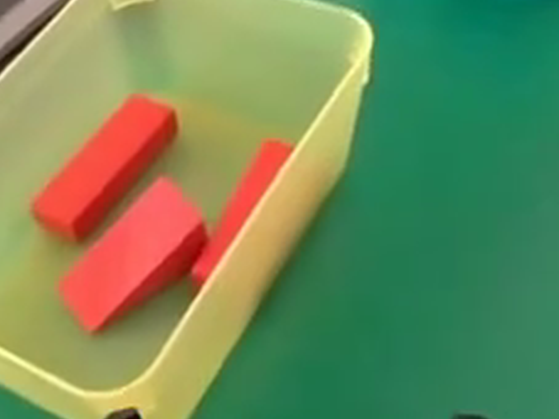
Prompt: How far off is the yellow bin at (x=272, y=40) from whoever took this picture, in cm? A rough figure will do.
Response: That's 34 cm.

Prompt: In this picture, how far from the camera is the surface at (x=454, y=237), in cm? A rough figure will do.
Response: 33 cm.

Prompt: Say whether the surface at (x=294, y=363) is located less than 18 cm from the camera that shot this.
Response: No.

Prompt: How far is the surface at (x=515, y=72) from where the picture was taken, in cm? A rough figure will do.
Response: I'd estimate 39 cm.

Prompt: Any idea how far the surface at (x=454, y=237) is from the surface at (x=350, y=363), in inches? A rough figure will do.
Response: My estimate is 3 in.

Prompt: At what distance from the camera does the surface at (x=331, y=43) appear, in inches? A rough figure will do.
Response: 13 in from the camera.

